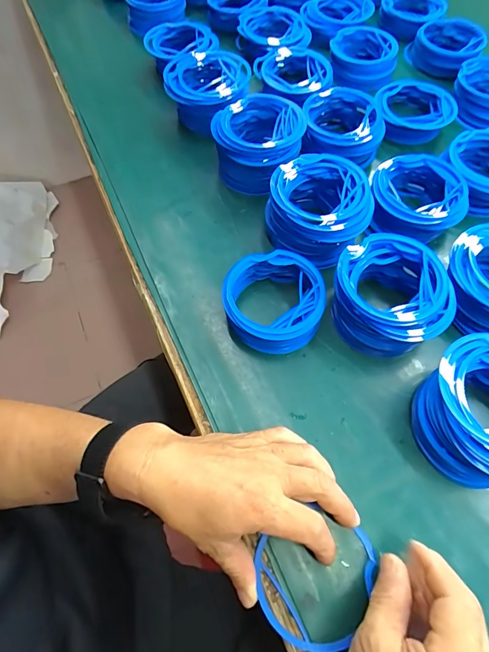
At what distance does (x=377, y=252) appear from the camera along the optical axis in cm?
36.7

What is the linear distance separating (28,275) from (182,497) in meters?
1.295

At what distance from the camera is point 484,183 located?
422 millimetres

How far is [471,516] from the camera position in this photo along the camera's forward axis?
301mm

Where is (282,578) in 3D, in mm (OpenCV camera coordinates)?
(29, 193, 285)

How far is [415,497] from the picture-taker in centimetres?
31.0

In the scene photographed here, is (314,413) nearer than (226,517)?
No

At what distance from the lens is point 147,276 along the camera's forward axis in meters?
0.410

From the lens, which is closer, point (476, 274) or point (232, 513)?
point (232, 513)

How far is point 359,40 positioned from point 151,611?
2.783ft

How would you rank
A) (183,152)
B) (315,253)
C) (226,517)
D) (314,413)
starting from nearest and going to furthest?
(226,517) < (314,413) < (315,253) < (183,152)

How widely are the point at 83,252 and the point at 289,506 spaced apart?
51.62 inches

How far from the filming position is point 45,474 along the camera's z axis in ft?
0.933

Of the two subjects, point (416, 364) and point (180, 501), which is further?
point (416, 364)

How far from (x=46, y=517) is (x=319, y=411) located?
0.295 metres

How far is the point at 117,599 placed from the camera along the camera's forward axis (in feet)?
1.387

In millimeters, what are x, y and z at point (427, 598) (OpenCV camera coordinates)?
(115, 170, 234)

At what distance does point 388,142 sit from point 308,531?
0.488 m

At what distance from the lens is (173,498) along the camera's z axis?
25.6 centimetres

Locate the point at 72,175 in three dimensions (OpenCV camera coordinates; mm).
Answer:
(-649, -567, 1409)

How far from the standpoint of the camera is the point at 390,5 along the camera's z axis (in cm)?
61.9

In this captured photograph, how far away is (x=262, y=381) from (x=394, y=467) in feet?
0.447

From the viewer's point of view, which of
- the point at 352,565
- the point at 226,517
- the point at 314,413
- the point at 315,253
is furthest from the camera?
the point at 315,253
